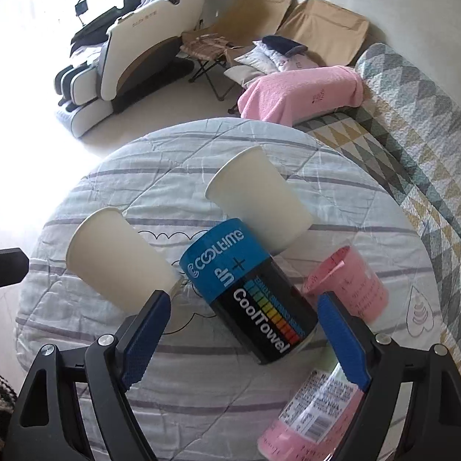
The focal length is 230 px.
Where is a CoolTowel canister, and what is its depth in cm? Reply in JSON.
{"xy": [251, 292], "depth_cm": 15.3}
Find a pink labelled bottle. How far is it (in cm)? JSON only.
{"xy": [306, 417], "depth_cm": 12.4}
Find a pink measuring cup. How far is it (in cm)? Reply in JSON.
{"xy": [350, 285], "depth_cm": 16.4}
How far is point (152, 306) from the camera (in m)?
0.099
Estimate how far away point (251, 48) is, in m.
1.005
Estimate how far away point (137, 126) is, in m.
1.233
